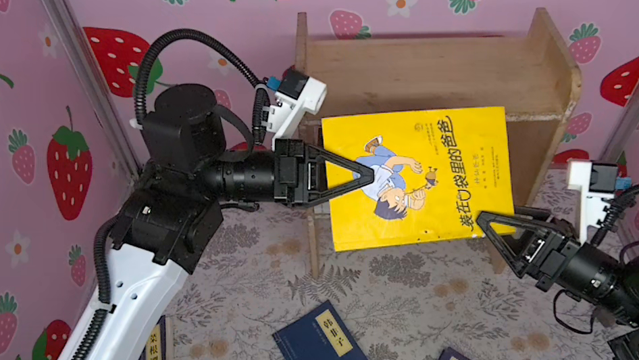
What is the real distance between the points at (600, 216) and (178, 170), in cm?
44.6
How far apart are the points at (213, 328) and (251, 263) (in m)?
0.162
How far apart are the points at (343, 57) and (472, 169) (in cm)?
34.8
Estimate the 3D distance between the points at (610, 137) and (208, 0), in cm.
97.8
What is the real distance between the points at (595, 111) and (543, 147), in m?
0.512
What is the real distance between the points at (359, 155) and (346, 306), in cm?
52.6
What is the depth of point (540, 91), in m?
0.749
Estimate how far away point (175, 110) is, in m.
0.456
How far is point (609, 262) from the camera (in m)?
0.531
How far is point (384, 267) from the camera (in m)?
1.059
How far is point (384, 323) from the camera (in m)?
0.973
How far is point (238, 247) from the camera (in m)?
1.094
